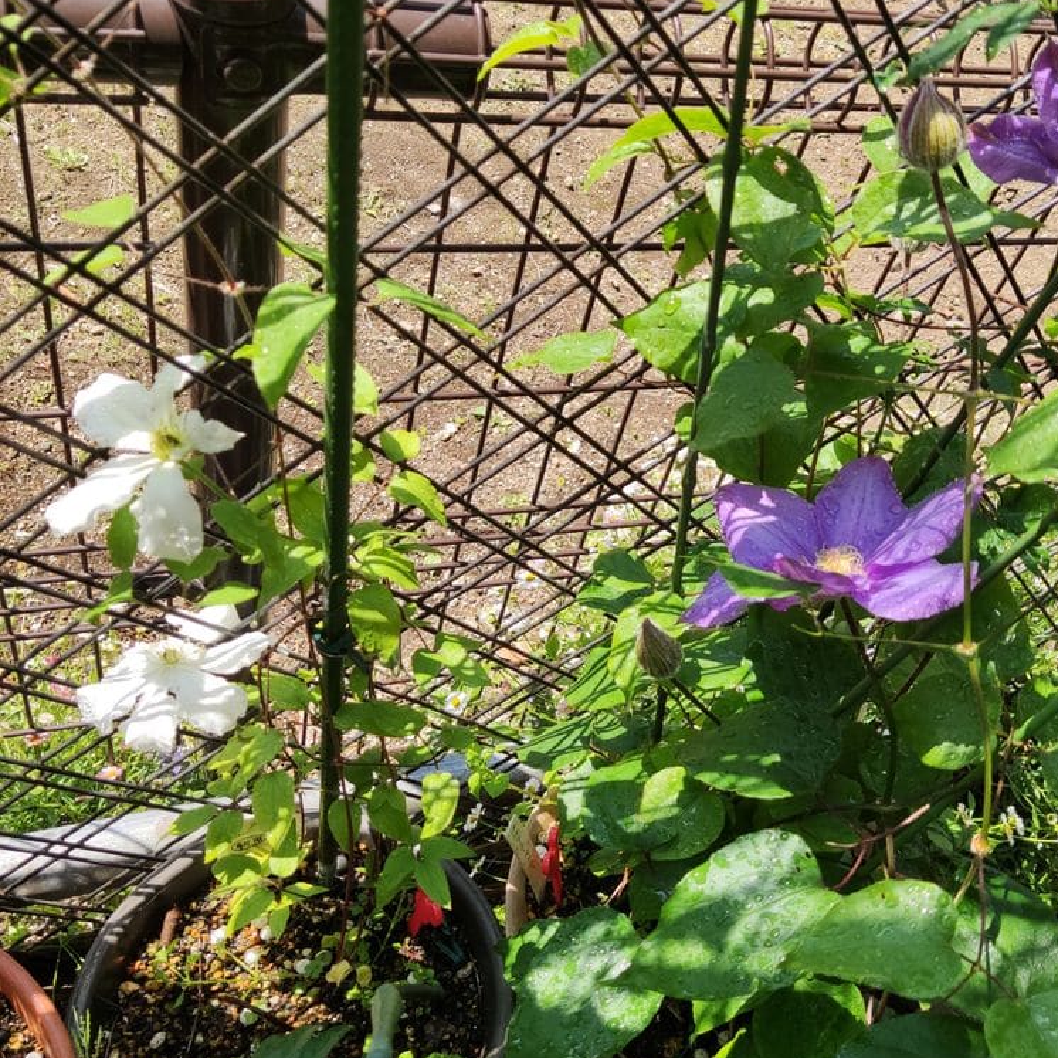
The purple petal at [912, 589] is at a depth of 0.998 metres.
The black plastic plant pot at [196, 881] is at a depth of 1.379 metres.
The white clematis flower at [142, 461] is at a depth of 1.004 metres.
The small green leaflet at [654, 134] is at a depth of 1.027 metres.
The purple clematis flower at [843, 543] is at a depth of 1.062 metres.
The spot at [368, 636] is at a depth of 1.146 metres.
The depth of the spot at [233, 78] is 1.046 metres.
